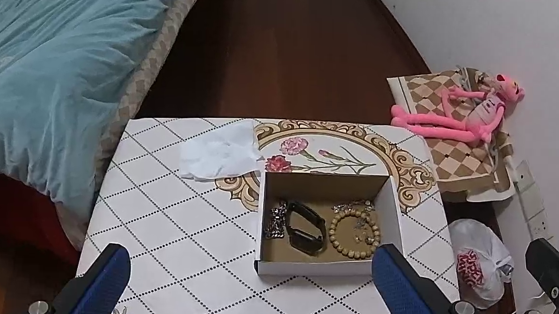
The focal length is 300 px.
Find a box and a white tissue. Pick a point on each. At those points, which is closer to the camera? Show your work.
Box: at (320, 192), depth ≈ 40.3 cm
White tissue: at (224, 153), depth ≈ 46.9 cm
Depths: 40.3 < 46.9
Closer: box
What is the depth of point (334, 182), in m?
0.382
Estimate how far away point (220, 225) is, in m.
0.406
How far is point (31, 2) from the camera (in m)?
0.860
